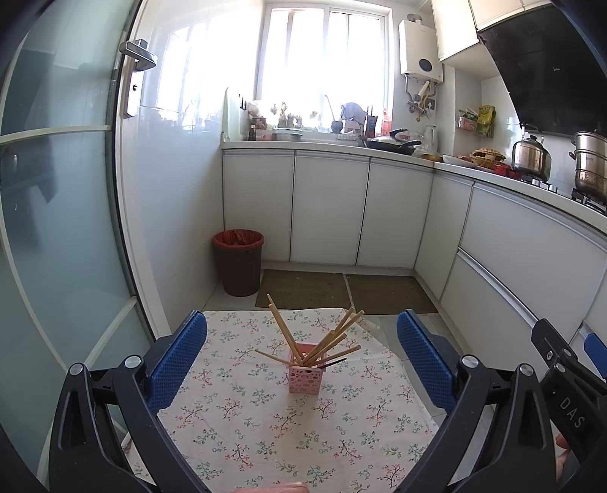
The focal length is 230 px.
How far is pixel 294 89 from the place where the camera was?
1566mm

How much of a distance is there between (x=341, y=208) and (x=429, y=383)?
124.9cm

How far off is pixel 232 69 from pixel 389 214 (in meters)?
1.27

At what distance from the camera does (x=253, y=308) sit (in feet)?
3.70

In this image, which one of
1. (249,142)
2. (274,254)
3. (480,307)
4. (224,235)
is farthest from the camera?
(274,254)

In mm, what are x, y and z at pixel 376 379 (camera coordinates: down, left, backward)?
(325, -179, -489)

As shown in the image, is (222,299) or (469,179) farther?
(222,299)

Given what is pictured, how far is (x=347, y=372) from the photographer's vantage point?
0.51 metres

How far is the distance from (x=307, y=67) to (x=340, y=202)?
4.060ft

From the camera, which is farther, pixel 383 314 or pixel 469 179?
pixel 383 314

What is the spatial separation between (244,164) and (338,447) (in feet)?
4.14

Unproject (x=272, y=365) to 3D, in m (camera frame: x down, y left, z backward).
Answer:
(0.294, 0.076, -0.523)

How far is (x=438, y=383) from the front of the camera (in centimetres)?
6.5

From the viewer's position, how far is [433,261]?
1.18 meters

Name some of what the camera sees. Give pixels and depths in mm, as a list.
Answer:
- white cloth [265, 425]: 367 mm
- bin [238, 261]: 1110 mm
- small table [383, 436]: 339 mm
- pink holder [305, 374]: 424 mm

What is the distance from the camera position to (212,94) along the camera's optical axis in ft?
2.92

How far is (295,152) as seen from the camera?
1.16 metres

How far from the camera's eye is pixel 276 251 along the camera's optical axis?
140.1 centimetres
